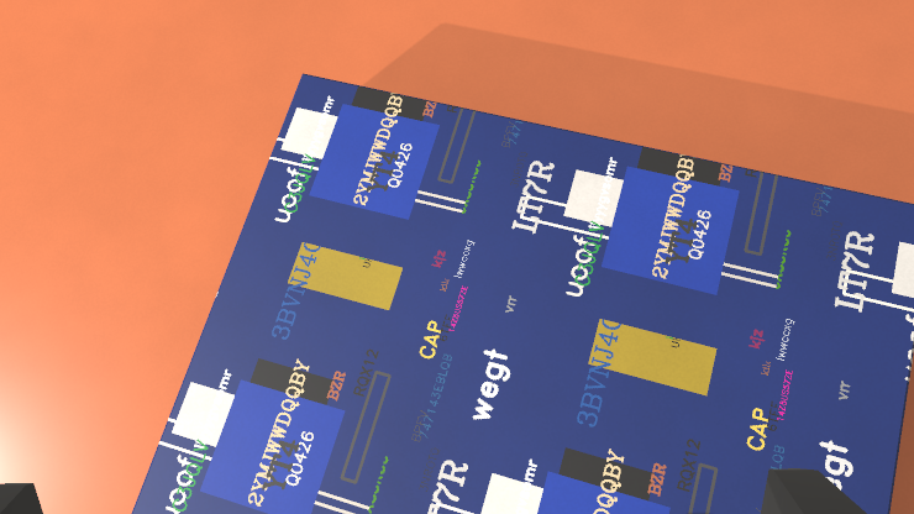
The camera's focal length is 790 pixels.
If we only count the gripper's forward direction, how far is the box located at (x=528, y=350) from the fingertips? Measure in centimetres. 10 cm
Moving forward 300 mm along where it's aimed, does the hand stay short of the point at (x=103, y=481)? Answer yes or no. No
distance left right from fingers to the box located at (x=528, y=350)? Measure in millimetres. Right 28 mm
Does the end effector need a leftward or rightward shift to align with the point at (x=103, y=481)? Left
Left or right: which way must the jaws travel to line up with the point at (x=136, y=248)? Left
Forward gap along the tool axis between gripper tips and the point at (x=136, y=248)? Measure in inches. 6 in
